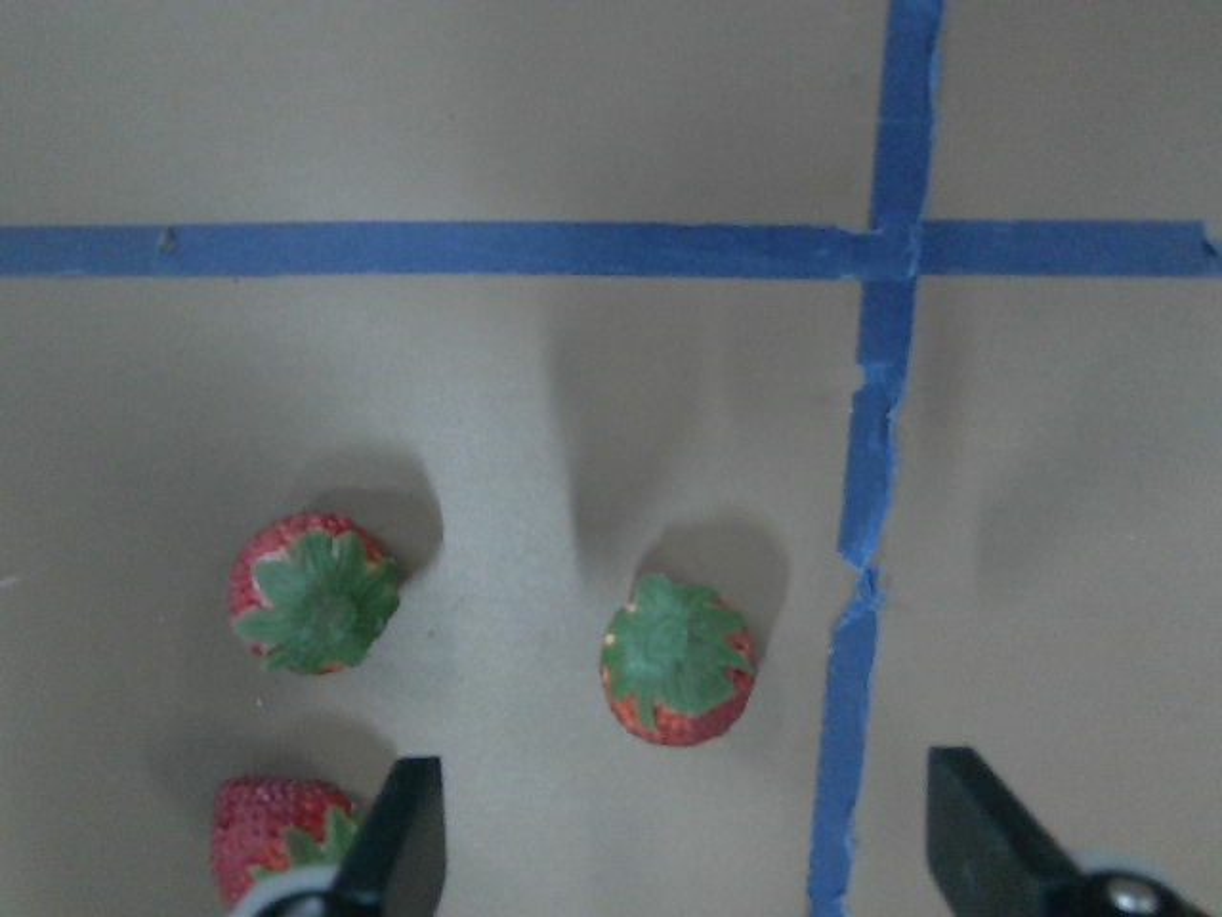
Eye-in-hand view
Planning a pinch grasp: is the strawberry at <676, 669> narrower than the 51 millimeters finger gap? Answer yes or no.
Yes
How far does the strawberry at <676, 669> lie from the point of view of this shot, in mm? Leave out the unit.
162
